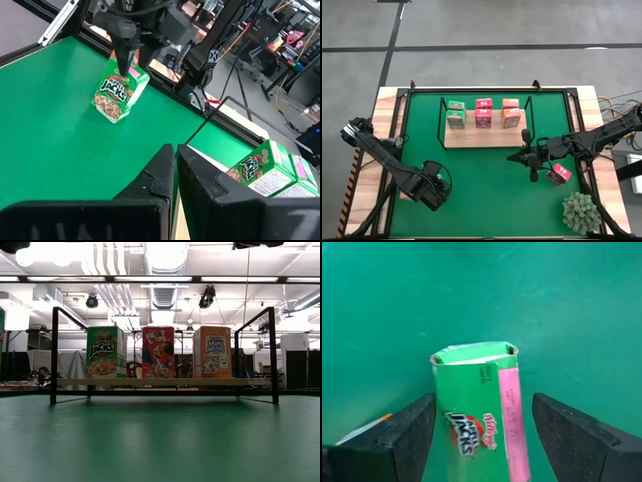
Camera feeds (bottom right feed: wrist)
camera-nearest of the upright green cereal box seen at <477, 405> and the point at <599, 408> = upright green cereal box seen at <477, 405>
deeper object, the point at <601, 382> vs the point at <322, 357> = point at <601, 382>
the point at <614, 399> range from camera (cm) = 24.5
